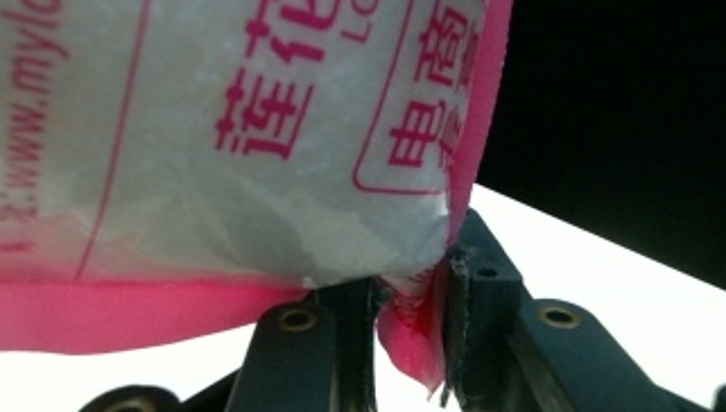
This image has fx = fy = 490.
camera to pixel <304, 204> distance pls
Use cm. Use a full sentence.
The estimated depth of pixel <304, 204> from the camera is 6.4cm.
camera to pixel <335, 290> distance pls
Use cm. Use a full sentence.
The estimated depth of pixel <335, 290> from the camera is 7.8cm.
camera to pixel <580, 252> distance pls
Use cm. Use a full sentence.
The estimated depth of pixel <580, 252> from the camera is 28.5cm.
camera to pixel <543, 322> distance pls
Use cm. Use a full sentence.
The estimated depth of pixel <543, 322> from the camera is 7.0cm.
